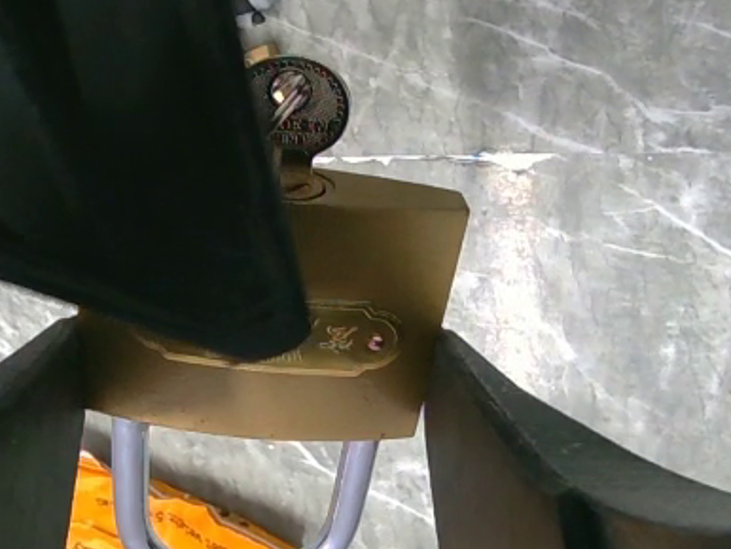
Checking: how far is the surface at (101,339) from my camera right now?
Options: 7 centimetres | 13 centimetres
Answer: 13 centimetres
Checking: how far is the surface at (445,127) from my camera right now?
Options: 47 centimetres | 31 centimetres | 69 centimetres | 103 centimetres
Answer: 31 centimetres
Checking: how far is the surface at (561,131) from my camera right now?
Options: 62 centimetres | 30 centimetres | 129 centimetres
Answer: 30 centimetres
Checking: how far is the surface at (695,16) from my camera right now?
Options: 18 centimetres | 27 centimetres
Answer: 27 centimetres
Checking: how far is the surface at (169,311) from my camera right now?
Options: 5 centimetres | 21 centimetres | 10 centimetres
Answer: 10 centimetres
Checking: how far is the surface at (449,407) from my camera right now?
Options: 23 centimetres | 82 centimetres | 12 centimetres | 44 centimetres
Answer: 12 centimetres
